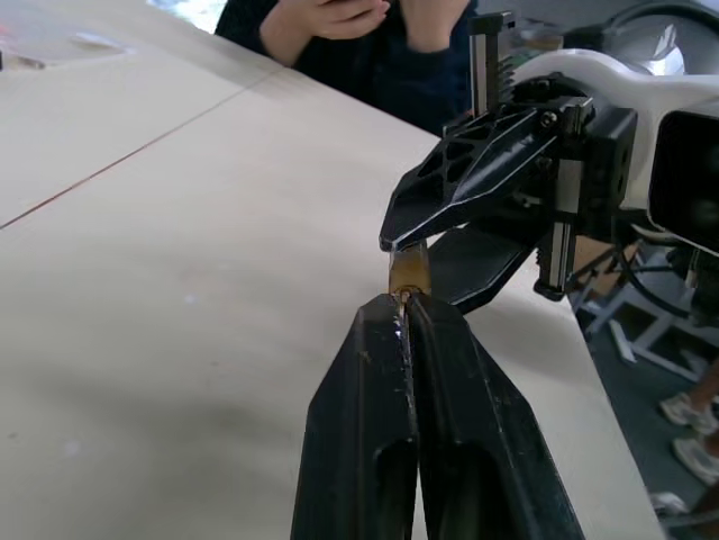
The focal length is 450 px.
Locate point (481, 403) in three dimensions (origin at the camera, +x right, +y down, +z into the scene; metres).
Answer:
(0.017, 0.018, 0.062)

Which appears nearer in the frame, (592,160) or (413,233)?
(413,233)

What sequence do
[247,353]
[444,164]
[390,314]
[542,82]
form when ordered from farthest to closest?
[247,353] → [542,82] → [444,164] → [390,314]

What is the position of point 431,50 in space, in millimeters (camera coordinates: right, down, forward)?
(101, -308, 611)

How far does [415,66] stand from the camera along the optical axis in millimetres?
632

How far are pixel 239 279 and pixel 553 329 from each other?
24.4cm

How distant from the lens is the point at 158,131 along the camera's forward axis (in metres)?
0.351

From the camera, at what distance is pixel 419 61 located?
626 millimetres

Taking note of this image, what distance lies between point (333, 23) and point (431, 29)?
0.439 ft

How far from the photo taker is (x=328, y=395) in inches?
2.62

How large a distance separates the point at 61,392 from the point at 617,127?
214 millimetres

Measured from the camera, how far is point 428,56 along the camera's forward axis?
0.620m

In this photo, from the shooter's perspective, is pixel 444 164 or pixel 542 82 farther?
pixel 542 82

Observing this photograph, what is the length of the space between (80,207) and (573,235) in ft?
0.826

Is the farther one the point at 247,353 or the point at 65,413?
the point at 247,353

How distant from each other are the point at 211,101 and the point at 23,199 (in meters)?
0.241

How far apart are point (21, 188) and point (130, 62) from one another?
249 millimetres

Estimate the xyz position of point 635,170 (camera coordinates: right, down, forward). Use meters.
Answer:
(0.093, -0.034, 0.147)

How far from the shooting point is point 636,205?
0.498 feet

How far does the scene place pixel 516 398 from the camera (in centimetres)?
6.6

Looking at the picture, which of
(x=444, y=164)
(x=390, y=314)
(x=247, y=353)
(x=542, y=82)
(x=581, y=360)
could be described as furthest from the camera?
(x=581, y=360)

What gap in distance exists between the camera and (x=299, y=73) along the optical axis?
634mm

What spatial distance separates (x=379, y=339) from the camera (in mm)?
73
